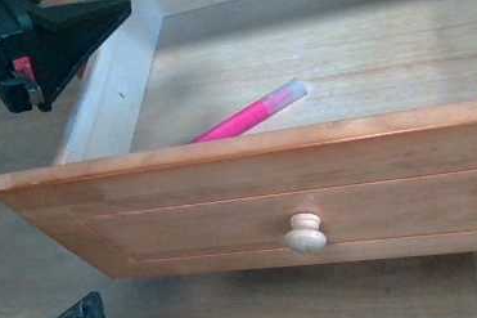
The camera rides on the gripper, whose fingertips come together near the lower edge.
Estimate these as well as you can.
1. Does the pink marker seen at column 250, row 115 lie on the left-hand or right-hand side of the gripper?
left
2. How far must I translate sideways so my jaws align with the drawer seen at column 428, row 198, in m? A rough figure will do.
right 0.08 m
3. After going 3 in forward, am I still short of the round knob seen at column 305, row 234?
yep
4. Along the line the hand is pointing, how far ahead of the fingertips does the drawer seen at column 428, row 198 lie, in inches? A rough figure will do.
approx. 7 in
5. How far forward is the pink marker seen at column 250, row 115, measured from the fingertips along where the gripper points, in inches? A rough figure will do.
approx. 12 in
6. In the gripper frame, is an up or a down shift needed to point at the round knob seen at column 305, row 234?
down
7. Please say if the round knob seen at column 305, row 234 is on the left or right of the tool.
right
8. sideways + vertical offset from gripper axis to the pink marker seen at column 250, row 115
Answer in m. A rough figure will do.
left 0.02 m / down 0.08 m
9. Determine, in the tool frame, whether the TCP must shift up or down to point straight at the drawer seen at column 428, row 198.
down
